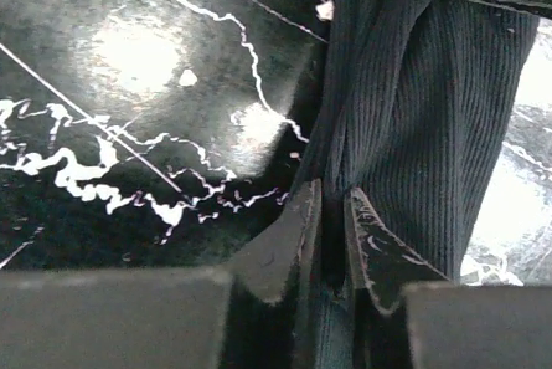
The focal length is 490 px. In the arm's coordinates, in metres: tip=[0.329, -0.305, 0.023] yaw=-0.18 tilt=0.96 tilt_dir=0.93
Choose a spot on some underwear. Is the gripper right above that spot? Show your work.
Underwear: at (439, 107)
Spot straight below the gripper: (335, 198)
Offset right in the image ≈ 0.036 m
Offset up in the image ≈ 0.029 m
Image right, in the arm's axes = (cos(yaw), sin(yaw)) = (cos(-0.18), sin(-0.18)) = (0.984, -0.179)
Image up, in the arm's axes = (-sin(yaw), cos(yaw)) = (0.179, 0.984)
Move = offset right × image right + offset up × image up = 0.036 × (0.984, -0.179) + 0.029 × (0.179, 0.984) = (0.041, 0.022) m
Goal = tip + move = (0.329, -0.305) + (0.041, 0.022) = (0.370, -0.283) m
Length of the move = √(0.041² + 0.022²) = 0.047 m
Lined up (within 0.02 m)? 0.047 ≥ 0.02, so no
